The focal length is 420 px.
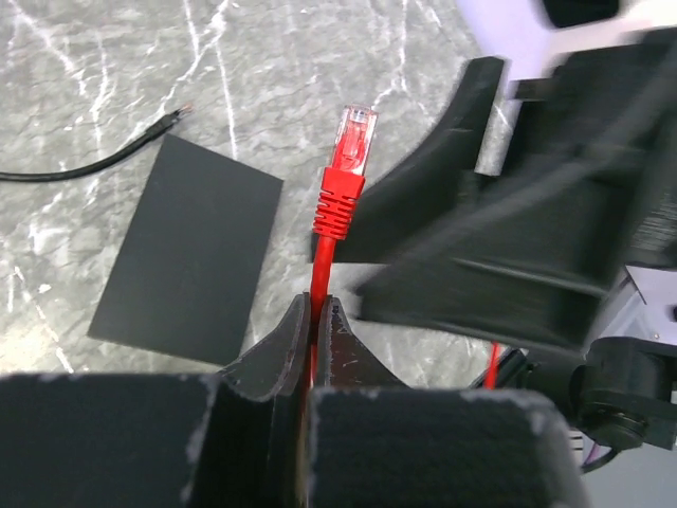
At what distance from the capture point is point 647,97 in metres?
0.11

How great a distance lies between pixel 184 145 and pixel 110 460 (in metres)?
0.32

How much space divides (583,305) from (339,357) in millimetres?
88

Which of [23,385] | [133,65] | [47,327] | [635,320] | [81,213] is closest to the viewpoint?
[23,385]

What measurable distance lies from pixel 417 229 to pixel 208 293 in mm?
174

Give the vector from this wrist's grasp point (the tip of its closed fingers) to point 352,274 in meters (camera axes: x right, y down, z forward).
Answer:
(0.021, -0.001, 0.241)

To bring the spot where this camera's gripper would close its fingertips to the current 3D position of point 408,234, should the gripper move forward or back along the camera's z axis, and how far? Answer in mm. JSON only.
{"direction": "forward", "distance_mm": 43}

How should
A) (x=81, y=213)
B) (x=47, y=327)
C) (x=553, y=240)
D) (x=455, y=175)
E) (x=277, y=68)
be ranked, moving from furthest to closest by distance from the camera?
1. (x=277, y=68)
2. (x=81, y=213)
3. (x=47, y=327)
4. (x=455, y=175)
5. (x=553, y=240)

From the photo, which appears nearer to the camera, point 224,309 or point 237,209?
point 224,309

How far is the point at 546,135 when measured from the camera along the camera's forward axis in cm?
16.0

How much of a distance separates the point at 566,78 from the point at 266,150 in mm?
273

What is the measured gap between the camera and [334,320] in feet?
0.38

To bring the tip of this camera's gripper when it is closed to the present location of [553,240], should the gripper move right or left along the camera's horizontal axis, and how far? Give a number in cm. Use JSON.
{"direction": "right", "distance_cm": 7.3}

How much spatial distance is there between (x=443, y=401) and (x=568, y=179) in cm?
10.9

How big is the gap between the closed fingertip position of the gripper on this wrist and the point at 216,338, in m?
0.17

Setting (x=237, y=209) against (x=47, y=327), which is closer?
(x=47, y=327)

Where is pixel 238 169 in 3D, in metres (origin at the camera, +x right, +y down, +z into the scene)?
(-0.080, -0.071, 0.336)

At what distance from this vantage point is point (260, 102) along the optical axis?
1.284ft

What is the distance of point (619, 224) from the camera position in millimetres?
123

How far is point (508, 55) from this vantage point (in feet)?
1.98

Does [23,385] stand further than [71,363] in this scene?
No

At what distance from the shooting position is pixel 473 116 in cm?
18.5

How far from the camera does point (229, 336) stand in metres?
0.30

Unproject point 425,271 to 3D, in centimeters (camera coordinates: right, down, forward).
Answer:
(2.6, 0.4, 12.1)

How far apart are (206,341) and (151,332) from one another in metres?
0.04

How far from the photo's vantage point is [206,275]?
303mm

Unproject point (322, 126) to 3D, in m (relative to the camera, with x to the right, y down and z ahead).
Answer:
(-0.015, -0.131, 0.418)
